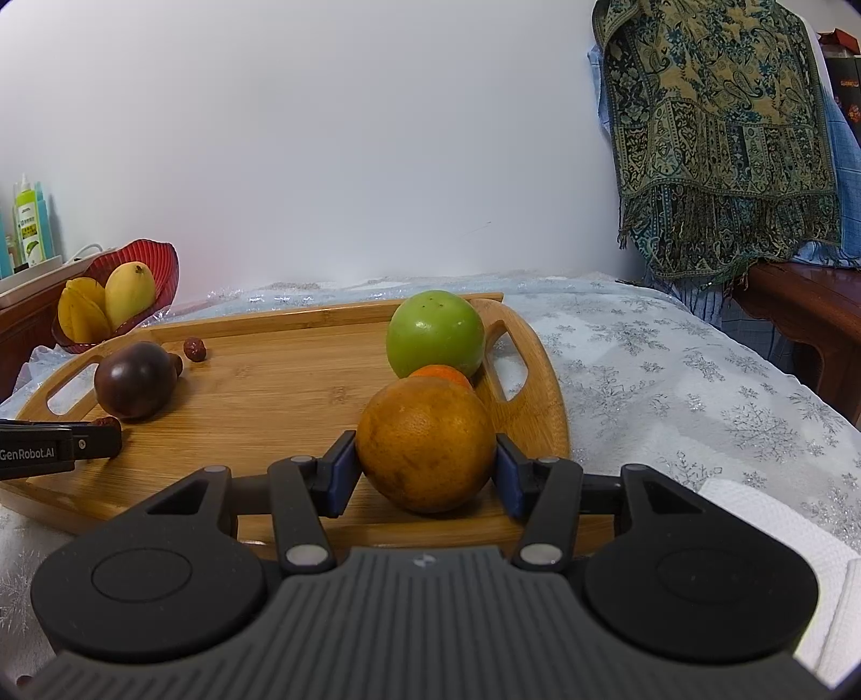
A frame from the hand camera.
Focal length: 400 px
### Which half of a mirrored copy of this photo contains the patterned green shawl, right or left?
Left

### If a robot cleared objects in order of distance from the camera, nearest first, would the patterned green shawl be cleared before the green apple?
No

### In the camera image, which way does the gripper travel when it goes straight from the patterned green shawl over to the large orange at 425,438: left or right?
Left

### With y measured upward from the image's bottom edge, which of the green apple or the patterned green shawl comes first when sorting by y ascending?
The green apple

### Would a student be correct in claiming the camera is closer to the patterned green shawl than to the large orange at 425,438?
No

